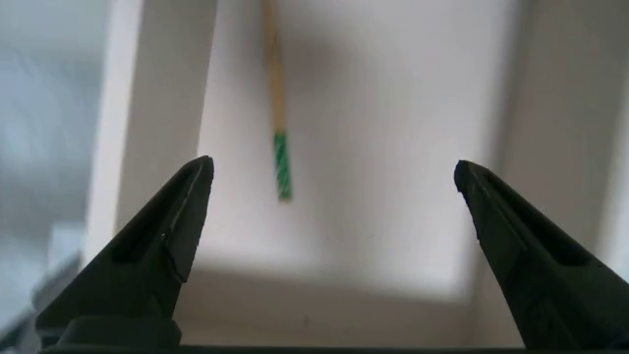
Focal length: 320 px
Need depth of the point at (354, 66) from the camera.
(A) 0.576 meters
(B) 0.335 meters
(B)
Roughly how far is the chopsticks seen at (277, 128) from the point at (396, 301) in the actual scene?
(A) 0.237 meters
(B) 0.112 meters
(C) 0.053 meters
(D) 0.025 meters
(A)
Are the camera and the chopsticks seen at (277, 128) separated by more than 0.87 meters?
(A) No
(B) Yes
(A)
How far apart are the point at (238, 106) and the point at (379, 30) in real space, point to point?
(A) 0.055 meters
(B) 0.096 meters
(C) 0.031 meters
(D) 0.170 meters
(D)
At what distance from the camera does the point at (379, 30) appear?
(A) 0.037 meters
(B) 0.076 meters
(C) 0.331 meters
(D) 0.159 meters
(C)
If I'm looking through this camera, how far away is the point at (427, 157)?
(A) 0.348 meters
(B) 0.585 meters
(A)
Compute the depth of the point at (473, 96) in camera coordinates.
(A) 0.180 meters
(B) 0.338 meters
(B)
